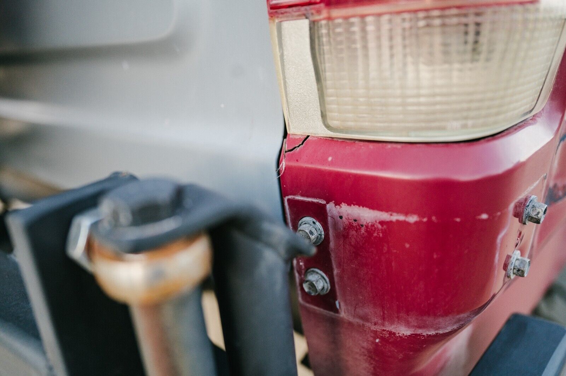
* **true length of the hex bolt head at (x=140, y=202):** 39 mm.
